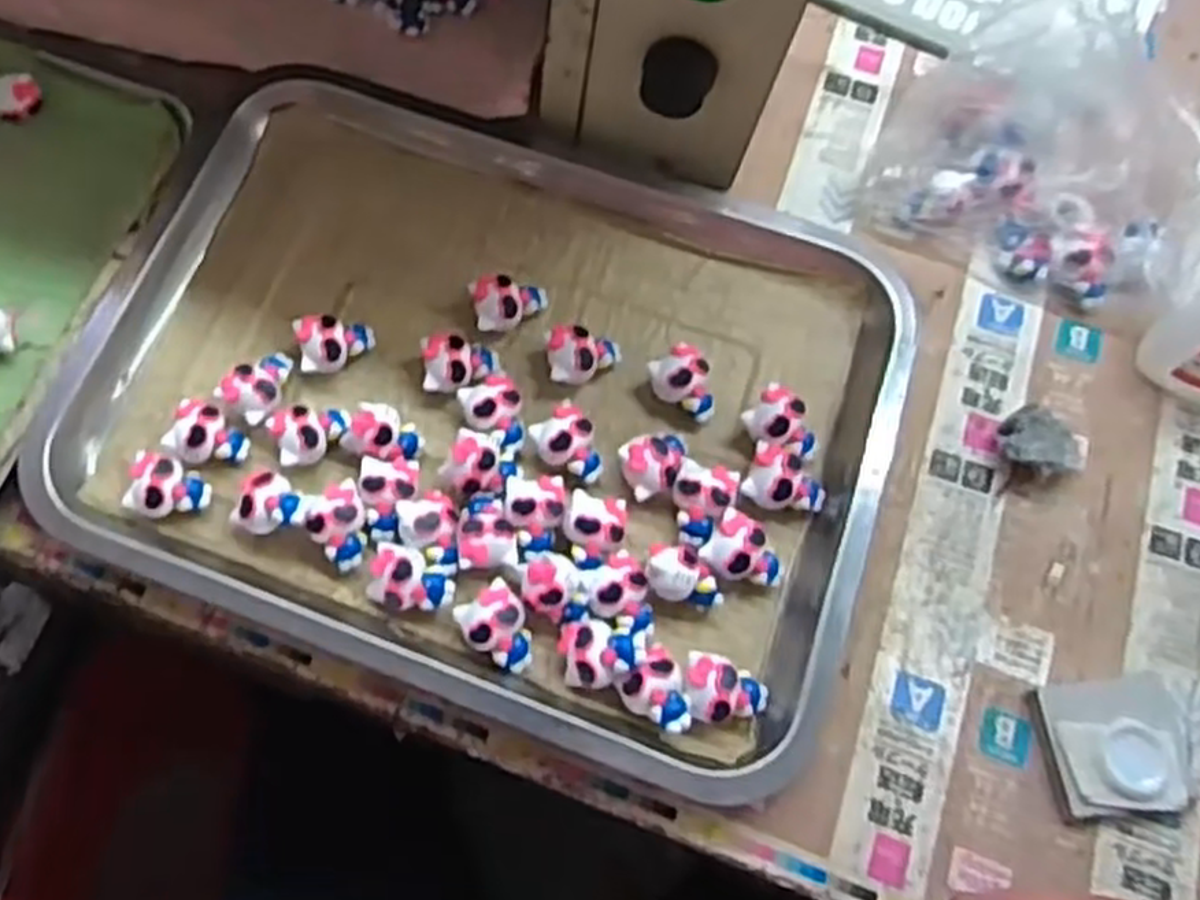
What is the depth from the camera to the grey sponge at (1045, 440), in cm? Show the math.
Edge pixels: (996, 441), (1083, 441)
Real size across the line of sight ≈ 3.9 cm
Size in the image = 1083 - 996 = 87 px
Focal length ≈ 1000 px
Depth = focal length * real size / size in the image = 1000 * 3.9 / 87 = 44.8 cm
